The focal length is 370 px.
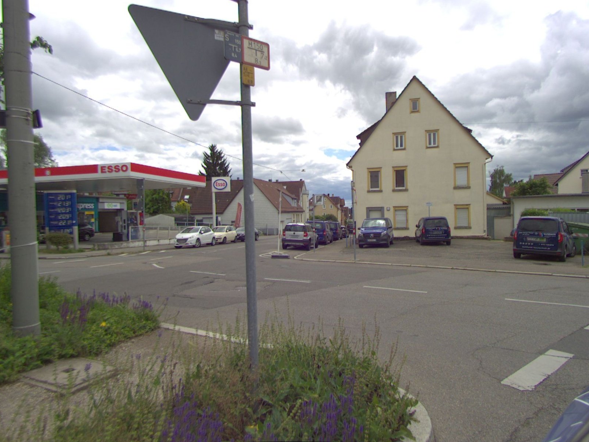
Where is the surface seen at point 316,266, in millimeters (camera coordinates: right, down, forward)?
(784, 1536, 12848)

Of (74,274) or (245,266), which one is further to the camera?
(245,266)

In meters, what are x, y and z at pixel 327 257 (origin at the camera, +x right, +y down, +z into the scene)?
(1.42, 1.53, 15.92)

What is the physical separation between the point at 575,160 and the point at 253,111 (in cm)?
7428

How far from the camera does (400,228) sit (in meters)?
29.3

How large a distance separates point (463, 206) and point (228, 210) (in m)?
39.4

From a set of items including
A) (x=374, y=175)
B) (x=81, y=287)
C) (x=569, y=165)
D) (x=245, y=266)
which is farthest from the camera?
(x=569, y=165)

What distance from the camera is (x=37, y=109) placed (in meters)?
4.34

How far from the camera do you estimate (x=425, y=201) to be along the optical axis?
94.5 feet

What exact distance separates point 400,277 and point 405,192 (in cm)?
2024

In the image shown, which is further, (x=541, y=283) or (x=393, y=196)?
(x=393, y=196)

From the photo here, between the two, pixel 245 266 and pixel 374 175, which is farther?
pixel 374 175

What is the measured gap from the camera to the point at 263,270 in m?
11.9

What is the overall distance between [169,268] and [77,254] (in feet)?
29.5

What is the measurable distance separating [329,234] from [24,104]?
1049 inches

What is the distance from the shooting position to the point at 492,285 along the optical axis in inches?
351

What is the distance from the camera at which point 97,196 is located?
41192mm

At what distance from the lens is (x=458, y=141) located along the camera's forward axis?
91.9 feet

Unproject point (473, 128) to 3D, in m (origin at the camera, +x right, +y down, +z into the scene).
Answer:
(14.92, -7.38, 30.38)

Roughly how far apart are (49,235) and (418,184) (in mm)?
25043

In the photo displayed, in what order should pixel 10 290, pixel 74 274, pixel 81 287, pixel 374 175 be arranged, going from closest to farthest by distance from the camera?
1. pixel 10 290
2. pixel 81 287
3. pixel 74 274
4. pixel 374 175

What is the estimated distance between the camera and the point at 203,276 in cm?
1046

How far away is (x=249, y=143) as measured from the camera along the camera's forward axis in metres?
2.74
